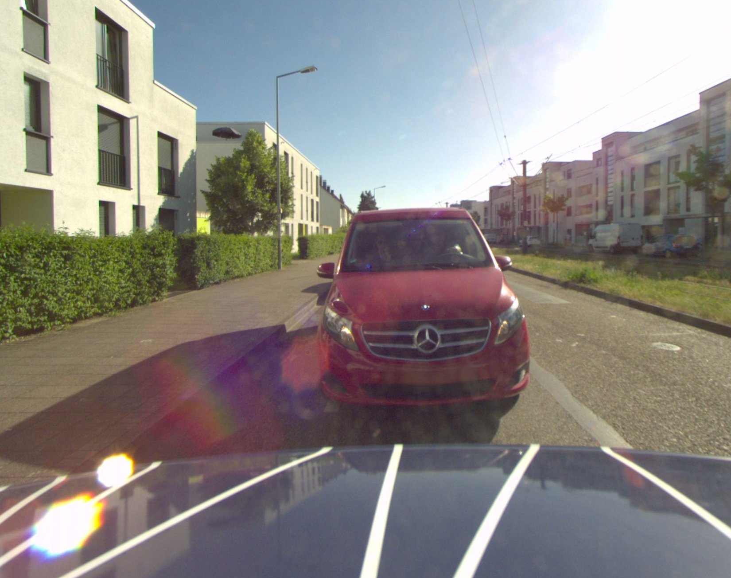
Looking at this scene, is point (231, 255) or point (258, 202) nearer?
point (231, 255)

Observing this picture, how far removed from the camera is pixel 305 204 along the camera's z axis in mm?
38596

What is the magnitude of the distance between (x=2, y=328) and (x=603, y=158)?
177ft

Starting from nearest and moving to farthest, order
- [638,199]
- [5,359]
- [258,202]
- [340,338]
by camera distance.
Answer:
[340,338]
[5,359]
[258,202]
[638,199]

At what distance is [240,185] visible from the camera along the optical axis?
17.1 m

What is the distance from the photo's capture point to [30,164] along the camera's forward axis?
1026 cm

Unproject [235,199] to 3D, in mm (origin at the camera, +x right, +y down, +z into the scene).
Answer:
(-5499, -3927, 17639)

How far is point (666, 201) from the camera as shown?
34648 millimetres

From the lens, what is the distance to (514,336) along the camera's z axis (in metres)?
3.40

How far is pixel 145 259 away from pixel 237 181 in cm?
981

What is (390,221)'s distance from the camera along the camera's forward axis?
17.3ft

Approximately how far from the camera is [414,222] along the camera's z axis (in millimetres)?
4872

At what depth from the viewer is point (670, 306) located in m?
7.14

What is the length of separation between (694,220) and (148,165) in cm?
3945

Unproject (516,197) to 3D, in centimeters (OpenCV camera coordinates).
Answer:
(3027, -1807, 7591)

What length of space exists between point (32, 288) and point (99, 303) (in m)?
1.43

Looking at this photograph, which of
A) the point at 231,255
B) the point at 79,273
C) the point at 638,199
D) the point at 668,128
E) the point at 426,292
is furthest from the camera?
the point at 638,199

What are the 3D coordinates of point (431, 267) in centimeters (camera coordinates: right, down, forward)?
(86, -28, 502)

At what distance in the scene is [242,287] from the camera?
12.6 m

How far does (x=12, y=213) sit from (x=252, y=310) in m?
7.25

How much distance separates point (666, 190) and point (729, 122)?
27.2 ft

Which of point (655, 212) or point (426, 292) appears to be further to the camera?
point (655, 212)

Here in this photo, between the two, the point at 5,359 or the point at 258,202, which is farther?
the point at 258,202
